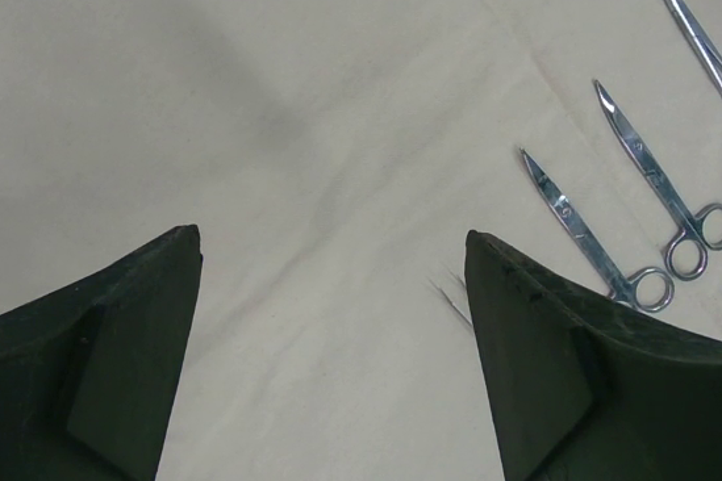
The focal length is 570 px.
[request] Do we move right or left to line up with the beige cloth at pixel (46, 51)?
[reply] left
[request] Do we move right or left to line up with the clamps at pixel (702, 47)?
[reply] right
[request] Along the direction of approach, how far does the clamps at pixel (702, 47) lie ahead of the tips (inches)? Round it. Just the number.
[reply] 7
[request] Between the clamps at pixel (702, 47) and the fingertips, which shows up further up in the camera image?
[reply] the clamps at pixel (702, 47)
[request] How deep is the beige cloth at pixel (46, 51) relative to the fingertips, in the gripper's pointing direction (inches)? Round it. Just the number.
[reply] 5
